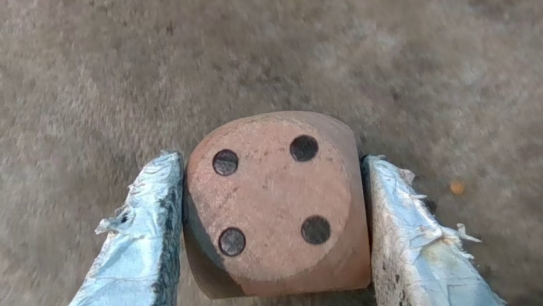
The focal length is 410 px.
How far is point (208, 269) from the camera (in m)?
0.122
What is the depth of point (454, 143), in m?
0.127
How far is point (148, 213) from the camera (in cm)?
10.4
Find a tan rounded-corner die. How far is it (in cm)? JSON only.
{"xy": [278, 206], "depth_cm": 11.5}
